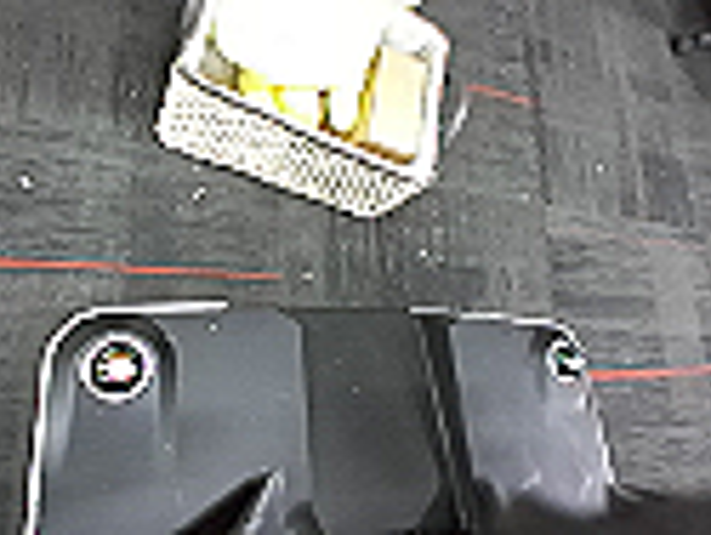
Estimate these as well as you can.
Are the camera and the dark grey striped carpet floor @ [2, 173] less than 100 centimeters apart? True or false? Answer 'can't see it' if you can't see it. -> true
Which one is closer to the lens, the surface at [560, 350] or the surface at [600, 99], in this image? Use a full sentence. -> Out of the surface at [560, 350] and the surface at [600, 99], closest to the camera is the surface at [560, 350].
